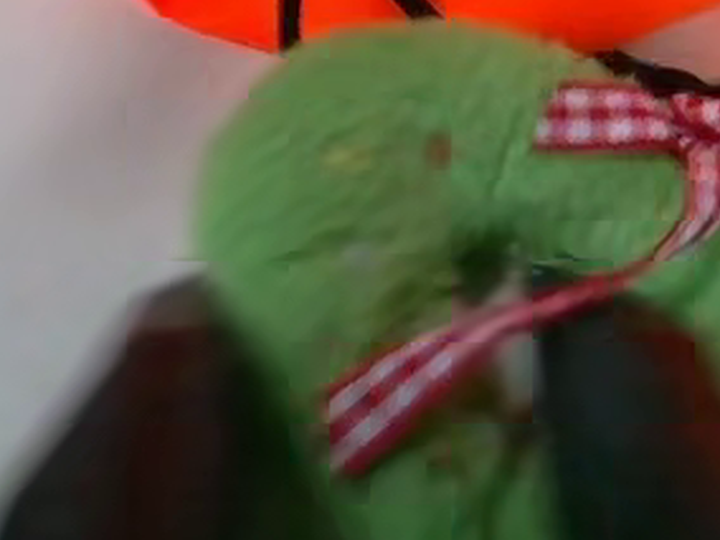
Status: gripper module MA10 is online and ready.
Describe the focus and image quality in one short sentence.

The image is blurry, with visible compression artifacts.

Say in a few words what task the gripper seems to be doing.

Grasping a soft green object

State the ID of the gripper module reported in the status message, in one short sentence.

The gripper module's ID is MA10.

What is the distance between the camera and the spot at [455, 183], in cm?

Approximately 8.7 cm

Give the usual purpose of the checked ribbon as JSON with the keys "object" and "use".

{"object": "checked ribbon", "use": "tying or decorating things"}

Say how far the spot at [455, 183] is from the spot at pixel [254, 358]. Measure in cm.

Approximately 2.3 cm

